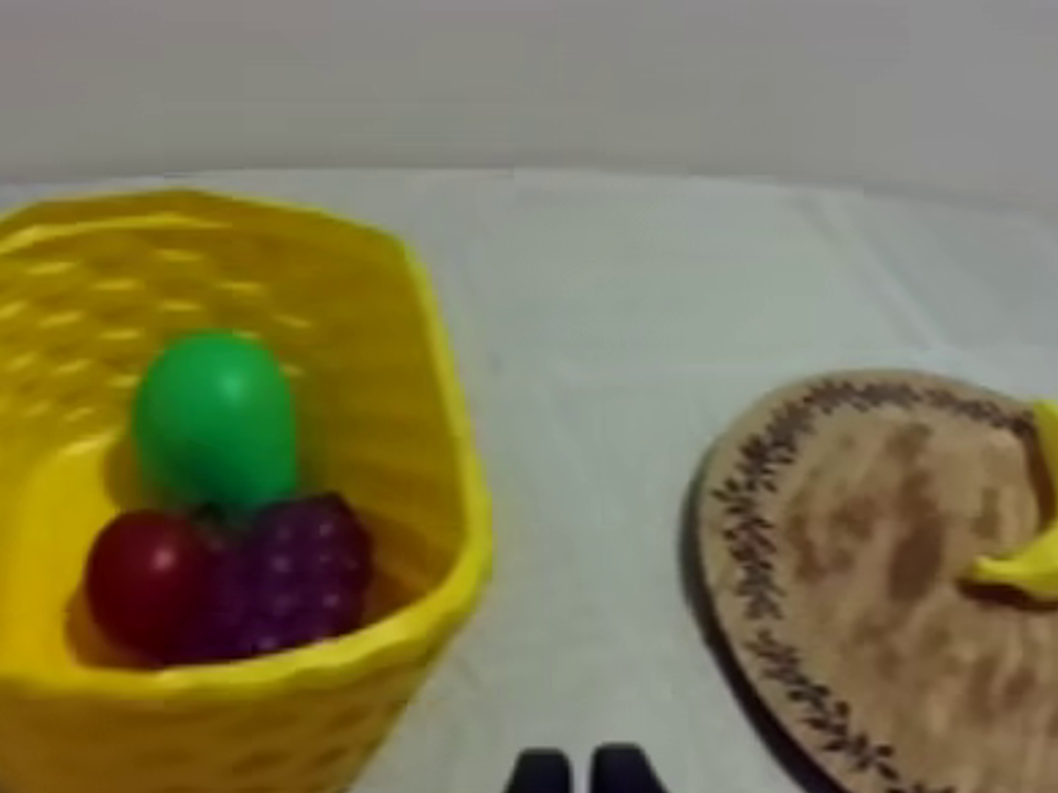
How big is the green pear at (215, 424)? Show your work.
Actual span ≈ 6.5 cm
Edge pixels: (215, 332), (215, 507)
Span in the image = 507 - 332 = 175 px
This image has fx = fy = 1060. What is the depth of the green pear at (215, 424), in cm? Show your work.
Depth = focal length × actual span / span in the image = 1060 × 6.5 / 175 = 39.4 cm
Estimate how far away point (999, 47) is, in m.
0.656
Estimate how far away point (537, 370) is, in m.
0.499
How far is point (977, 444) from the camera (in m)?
0.483
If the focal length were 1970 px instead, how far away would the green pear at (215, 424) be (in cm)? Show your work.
Depth = focal length × actual span / span in the image = 1970 × 6.5 / 175 = 73.2 cm
